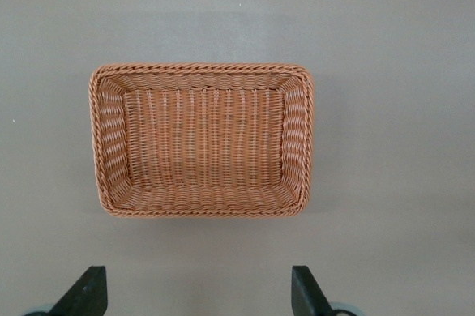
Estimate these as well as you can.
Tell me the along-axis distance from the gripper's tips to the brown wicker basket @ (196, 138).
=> The axial distance from the jaws to the brown wicker basket @ (196, 138) is 38.5 cm.
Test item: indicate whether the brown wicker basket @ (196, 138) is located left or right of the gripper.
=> To line up with the brown wicker basket @ (196, 138), the gripper must shift left.
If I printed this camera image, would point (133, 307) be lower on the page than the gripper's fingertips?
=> Yes.
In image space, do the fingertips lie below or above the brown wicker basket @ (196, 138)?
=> In the frame, the fingertips are below the brown wicker basket @ (196, 138).
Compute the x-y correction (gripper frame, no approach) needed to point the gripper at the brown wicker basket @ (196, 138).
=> To line the gripper up with the brown wicker basket @ (196, 138) in its own frame, it should move 3.0 cm to the left and 5.5 cm up.
